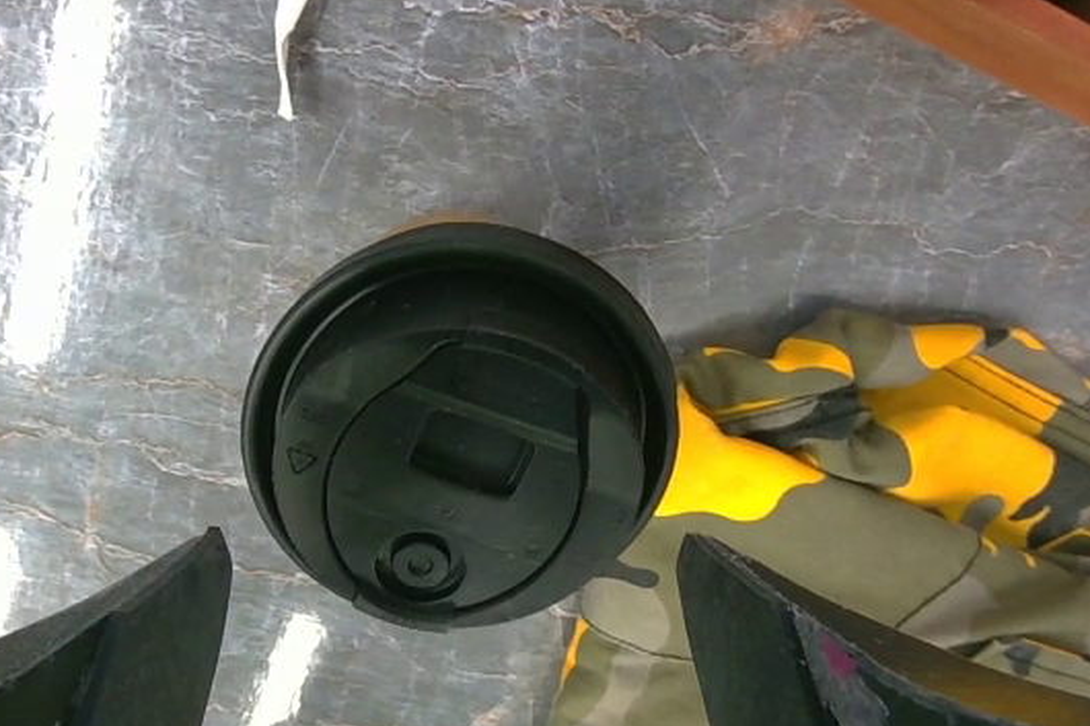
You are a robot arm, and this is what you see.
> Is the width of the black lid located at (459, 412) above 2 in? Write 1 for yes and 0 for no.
1
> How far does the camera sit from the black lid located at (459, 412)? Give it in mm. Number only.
145
